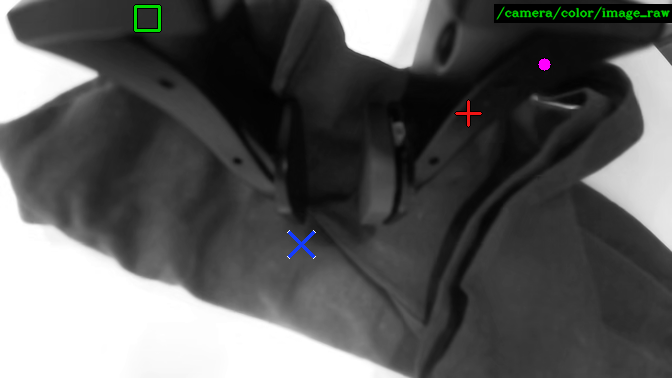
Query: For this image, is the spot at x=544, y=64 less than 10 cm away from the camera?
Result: yes
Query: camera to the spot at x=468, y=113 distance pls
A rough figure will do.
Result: about 7 cm
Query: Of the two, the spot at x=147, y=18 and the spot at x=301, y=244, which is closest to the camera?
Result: the spot at x=147, y=18
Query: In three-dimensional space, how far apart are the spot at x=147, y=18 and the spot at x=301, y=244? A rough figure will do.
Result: about 10 cm
